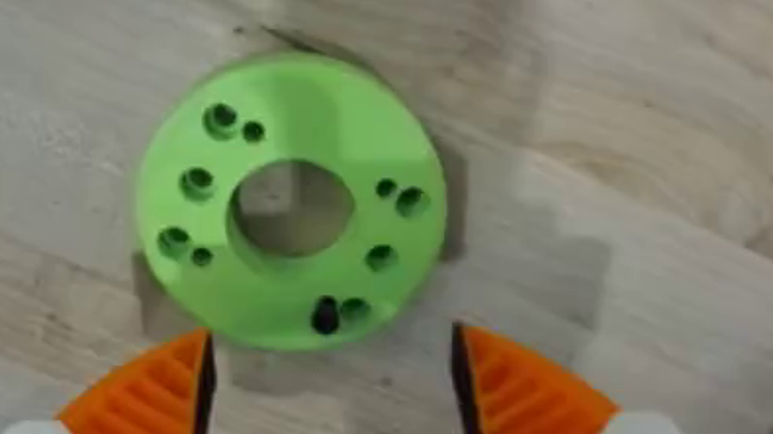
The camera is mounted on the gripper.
Edge to edge, how wide is the bright green disc @ (292, 106) in cm? Round it. Answer in JSON.
Answer:
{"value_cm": 9}
Tell me the distance from the viewpoint to the bright green disc @ (292, 106). (Unit: cm) Round it. Answer in JSON.
Answer:
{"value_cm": 19}
